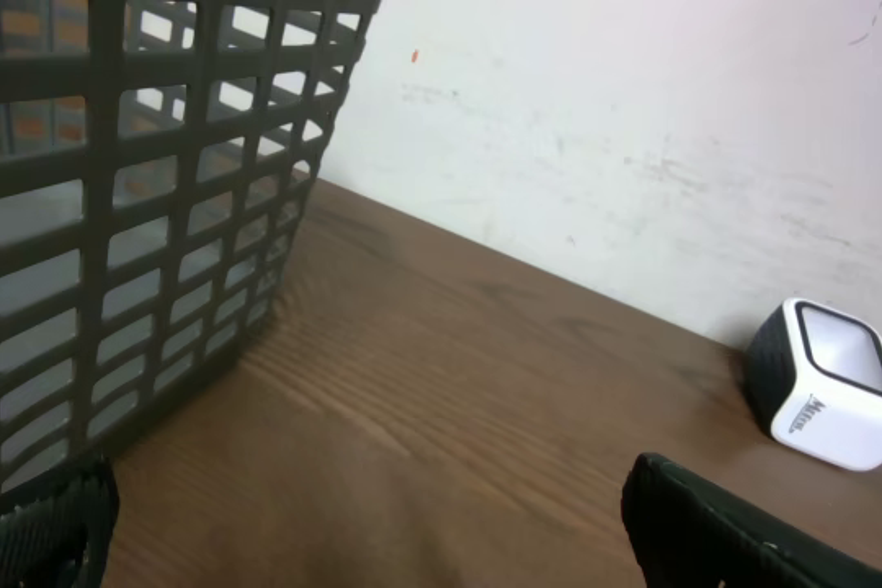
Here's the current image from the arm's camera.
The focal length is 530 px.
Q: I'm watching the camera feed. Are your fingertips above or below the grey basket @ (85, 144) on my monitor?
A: In the picture, the fingertips are below the grey basket @ (85, 144).
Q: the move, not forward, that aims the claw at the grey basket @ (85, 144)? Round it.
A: Adjust 7 centimetres left and 5 centimetres up.
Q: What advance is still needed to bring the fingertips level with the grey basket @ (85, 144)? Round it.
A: The grey basket @ (85, 144): 7 centimetres.
